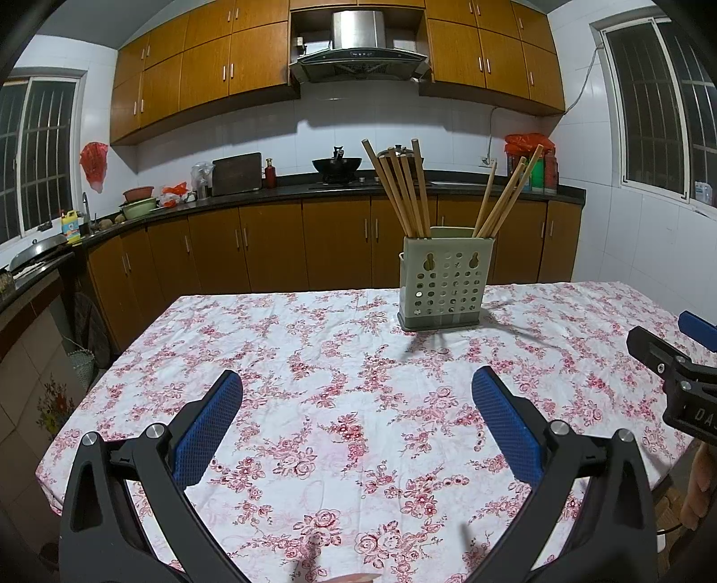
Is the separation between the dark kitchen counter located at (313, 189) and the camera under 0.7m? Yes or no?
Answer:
No
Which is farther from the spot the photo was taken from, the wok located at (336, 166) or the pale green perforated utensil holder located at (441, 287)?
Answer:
wok
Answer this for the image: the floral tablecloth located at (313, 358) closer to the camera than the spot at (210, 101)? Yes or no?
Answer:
Yes
